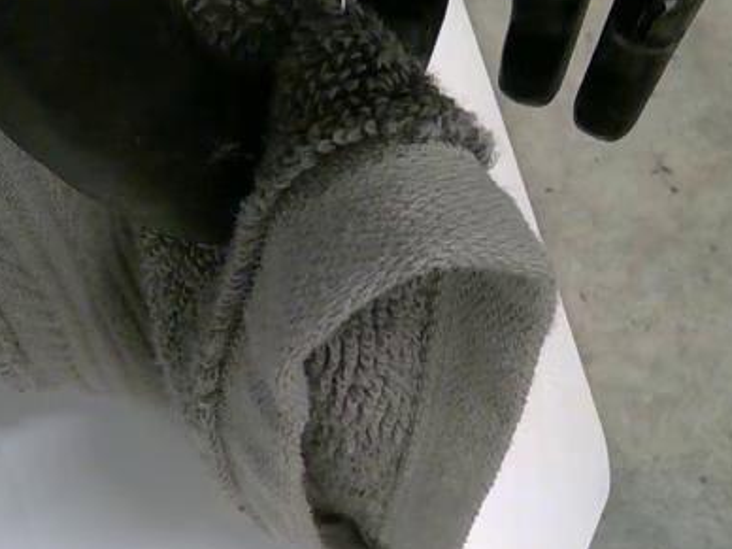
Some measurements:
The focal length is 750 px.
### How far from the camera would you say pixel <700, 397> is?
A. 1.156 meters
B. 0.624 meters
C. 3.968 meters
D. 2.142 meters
B. 0.624 meters

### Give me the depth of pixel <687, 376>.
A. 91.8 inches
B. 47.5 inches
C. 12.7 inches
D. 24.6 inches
D. 24.6 inches

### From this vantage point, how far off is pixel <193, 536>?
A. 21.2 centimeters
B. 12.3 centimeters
A. 21.2 centimeters

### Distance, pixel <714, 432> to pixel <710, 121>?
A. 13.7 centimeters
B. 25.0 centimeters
B. 25.0 centimeters

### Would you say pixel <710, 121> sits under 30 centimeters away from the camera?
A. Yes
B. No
B. No

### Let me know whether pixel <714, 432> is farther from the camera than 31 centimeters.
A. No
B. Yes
B. Yes

